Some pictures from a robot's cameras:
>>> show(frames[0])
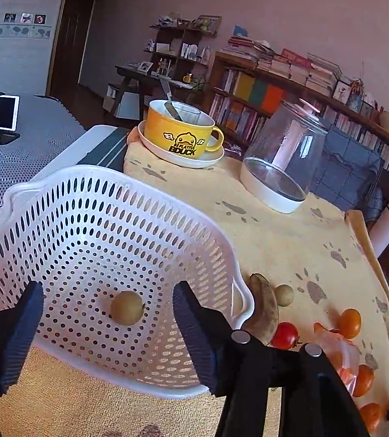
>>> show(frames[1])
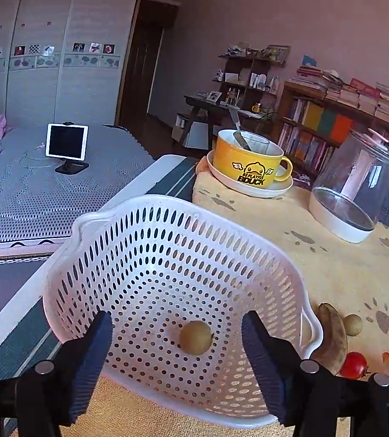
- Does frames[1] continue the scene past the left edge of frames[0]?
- Yes
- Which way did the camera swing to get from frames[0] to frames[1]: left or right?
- Left
